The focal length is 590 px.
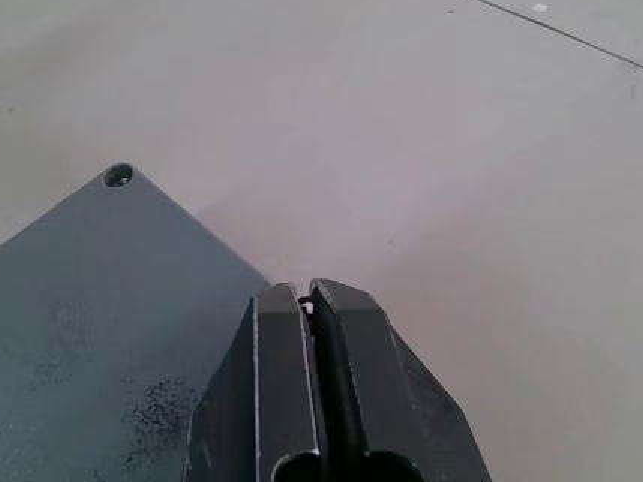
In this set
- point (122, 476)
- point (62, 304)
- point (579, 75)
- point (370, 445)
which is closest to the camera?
point (370, 445)

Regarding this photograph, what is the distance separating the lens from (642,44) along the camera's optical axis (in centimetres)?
22.7

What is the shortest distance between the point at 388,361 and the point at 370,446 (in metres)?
0.013

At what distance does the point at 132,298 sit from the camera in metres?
0.115

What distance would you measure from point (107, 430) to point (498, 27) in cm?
21.7

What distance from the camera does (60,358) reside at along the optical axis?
0.107 m

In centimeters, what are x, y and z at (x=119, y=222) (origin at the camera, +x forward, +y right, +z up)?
(12.7, -4.5, 0.4)

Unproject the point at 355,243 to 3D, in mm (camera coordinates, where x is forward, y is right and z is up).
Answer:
(184, 10, -1)

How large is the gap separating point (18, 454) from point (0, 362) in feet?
0.066

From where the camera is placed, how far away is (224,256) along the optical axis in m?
0.121

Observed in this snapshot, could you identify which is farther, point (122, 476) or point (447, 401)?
point (122, 476)

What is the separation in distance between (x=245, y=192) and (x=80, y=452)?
0.398ft

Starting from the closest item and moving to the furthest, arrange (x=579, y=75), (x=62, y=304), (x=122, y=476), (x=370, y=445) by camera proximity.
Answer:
(x=370, y=445), (x=122, y=476), (x=62, y=304), (x=579, y=75)

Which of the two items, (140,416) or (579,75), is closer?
(140,416)

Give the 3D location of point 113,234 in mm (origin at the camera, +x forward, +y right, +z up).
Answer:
(125, -46, 2)

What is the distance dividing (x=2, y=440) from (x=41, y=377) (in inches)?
0.51

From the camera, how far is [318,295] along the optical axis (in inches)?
3.92

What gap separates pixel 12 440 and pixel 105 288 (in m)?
0.034

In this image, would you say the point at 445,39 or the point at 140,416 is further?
the point at 445,39

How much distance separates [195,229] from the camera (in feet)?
0.412

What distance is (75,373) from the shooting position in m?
0.105

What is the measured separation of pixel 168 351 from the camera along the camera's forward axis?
10.7 centimetres

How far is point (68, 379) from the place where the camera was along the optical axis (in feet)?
0.343
